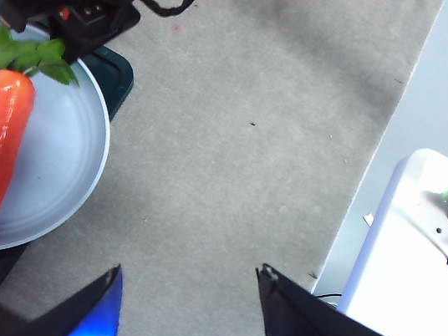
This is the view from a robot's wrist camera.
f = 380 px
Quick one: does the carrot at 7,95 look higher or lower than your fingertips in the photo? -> Higher.
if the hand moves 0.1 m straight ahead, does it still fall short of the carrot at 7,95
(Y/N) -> Y.
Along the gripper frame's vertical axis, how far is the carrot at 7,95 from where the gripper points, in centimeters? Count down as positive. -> -4.3
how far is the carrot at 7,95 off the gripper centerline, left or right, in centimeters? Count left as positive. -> 15.1
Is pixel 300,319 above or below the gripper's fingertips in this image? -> Below.
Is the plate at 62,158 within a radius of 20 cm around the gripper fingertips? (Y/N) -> N.
